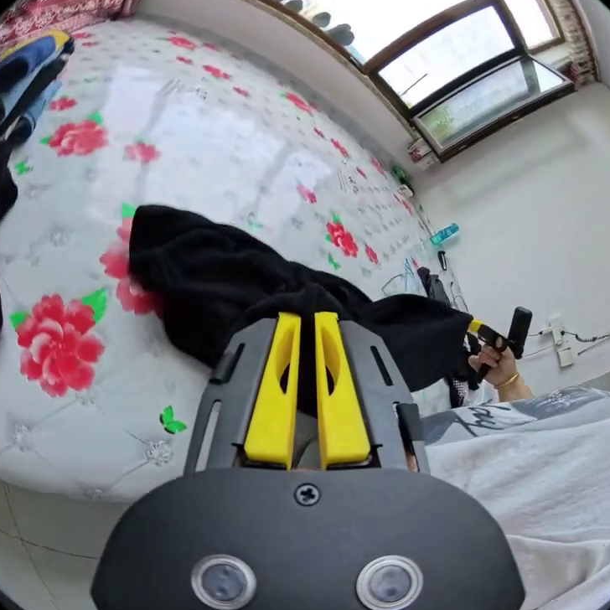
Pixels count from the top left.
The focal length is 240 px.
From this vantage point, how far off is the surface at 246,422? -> 0.2 ft, roughly.
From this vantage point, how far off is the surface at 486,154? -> 4.2 ft, roughly.
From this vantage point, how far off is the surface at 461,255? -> 4.8 ft, roughly.
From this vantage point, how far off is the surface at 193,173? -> 1.3 ft, roughly.
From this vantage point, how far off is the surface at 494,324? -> 4.0 ft, roughly.
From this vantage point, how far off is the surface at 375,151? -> 5.4 ft, roughly.
